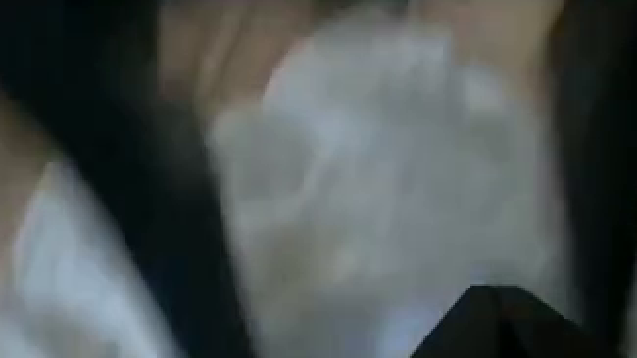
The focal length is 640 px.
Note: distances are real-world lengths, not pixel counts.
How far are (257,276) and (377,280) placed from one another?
1.59 inches

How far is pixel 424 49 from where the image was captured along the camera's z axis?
0.873 feet

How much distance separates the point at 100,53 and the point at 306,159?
13.6 centimetres

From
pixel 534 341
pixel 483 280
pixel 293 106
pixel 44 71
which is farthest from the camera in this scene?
pixel 293 106

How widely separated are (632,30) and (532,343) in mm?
52

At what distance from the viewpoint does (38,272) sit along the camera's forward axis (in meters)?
0.237

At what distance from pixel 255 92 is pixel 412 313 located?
0.385 feet

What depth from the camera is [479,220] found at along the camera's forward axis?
21.5 centimetres

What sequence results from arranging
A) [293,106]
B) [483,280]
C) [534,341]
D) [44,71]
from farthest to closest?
1. [293,106]
2. [483,280]
3. [44,71]
4. [534,341]

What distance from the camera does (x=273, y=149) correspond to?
9.85 inches

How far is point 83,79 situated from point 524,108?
17.6 cm

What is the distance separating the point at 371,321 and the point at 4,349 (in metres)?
0.116

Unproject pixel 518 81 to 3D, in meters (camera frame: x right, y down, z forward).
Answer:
(0.080, -0.039, 0.246)

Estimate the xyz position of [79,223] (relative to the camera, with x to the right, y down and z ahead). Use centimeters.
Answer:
(-8.3, 1.6, 24.5)

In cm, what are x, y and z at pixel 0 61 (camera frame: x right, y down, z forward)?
(-4.3, -1.6, 9.9)

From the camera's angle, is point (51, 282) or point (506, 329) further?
point (51, 282)

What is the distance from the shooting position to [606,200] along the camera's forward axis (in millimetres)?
99

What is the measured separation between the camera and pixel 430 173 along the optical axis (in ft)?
0.754

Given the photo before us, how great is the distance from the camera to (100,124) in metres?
0.105

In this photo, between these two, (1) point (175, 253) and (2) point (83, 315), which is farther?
(2) point (83, 315)

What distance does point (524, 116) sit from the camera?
23.6 cm

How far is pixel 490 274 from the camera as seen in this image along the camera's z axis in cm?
20.3

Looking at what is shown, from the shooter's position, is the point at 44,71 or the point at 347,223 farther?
the point at 347,223
